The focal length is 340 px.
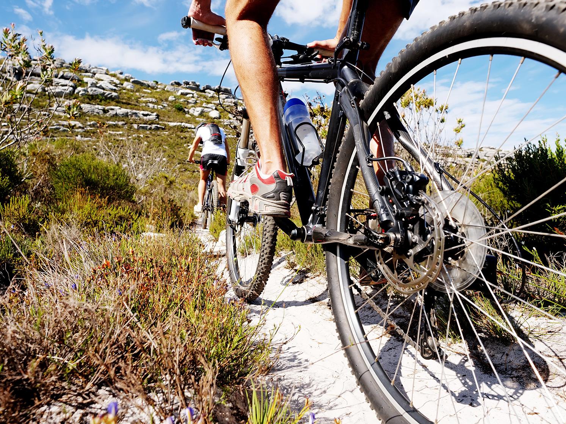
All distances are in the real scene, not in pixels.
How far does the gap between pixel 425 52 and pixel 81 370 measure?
1452 millimetres

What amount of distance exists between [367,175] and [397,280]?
0.40m

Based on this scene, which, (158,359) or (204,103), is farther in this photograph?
(204,103)

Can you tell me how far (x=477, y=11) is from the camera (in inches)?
35.0

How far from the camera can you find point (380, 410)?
1.12 meters

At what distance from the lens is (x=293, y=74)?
1.94m

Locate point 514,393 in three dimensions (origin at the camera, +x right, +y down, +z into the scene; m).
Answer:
(0.90, 0.71, 1.32)

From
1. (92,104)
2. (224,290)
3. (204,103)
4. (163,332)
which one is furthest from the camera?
(204,103)

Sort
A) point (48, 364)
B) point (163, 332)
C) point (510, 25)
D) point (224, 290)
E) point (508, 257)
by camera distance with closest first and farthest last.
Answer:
1. point (510, 25)
2. point (48, 364)
3. point (163, 332)
4. point (224, 290)
5. point (508, 257)

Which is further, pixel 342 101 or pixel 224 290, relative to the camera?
pixel 224 290

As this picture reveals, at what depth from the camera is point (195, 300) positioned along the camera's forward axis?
5.30 ft

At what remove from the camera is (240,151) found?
8.88ft

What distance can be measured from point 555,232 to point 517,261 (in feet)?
1.24

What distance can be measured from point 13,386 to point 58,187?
4578 mm

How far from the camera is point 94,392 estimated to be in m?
1.01

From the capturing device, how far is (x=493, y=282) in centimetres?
109

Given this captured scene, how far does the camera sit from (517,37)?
800mm

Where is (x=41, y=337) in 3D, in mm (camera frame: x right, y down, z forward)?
(-749, 389, 1030)

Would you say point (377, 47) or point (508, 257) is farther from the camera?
point (508, 257)

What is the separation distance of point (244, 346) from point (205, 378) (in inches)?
14.4

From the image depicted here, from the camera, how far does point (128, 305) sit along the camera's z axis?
1394 millimetres

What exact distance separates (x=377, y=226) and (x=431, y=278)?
43 centimetres

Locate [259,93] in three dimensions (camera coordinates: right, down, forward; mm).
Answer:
(-107, -528, 1496)
